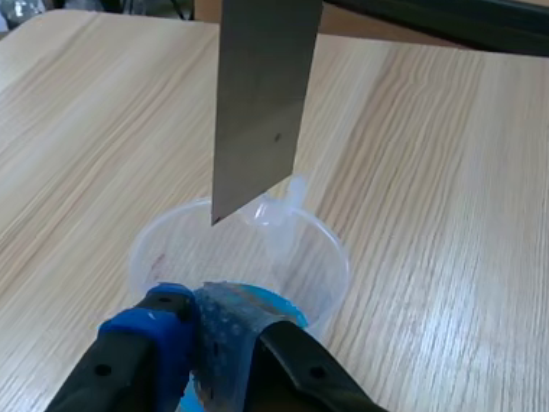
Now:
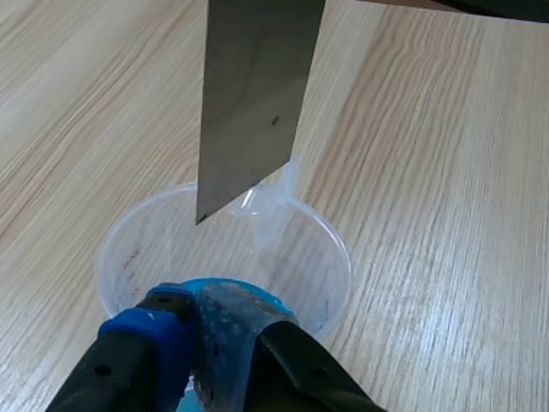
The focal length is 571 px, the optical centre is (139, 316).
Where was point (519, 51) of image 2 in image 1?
[517, 82]
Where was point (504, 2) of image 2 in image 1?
[505, 38]
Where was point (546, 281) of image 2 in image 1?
[539, 288]
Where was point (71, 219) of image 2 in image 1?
[101, 235]
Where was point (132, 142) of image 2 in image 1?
[156, 167]
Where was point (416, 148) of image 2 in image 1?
[419, 170]
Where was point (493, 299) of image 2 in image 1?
[489, 305]
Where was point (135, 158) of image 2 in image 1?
[158, 182]
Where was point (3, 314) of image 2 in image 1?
[40, 319]
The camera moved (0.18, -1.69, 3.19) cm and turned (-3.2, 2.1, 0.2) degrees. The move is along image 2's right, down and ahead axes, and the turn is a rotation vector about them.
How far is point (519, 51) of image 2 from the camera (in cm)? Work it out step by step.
Match in image 1: (517, 82)
Lens distortion: too large to triangulate
Depth ≈ 45.3 cm
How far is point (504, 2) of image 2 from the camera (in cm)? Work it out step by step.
Match in image 1: (505, 38)
Lens distortion: too large to triangulate
Depth ≈ 53.8 cm
